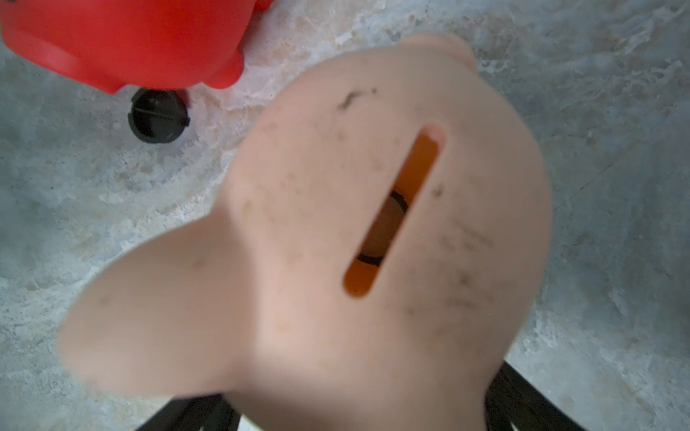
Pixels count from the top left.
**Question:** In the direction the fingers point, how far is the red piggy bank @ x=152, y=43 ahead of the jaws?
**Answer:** Roughly 4.8 centimetres ahead of the tips.

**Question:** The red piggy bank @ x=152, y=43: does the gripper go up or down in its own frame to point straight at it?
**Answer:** It's up.

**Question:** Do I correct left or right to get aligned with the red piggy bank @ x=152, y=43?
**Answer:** Looks like left.

